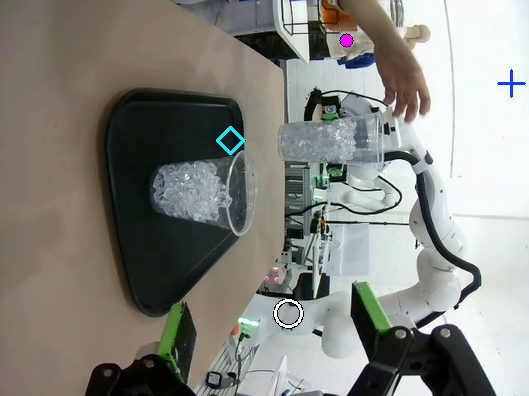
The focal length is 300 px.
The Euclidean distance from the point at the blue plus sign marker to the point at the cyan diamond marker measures 12.2 ft.
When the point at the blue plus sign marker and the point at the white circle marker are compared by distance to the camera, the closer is the point at the white circle marker.
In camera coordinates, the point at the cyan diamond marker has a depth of 1.7 ft.
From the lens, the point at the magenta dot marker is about 6.1 ft away.
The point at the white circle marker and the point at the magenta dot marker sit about 6.4 ft from each other.
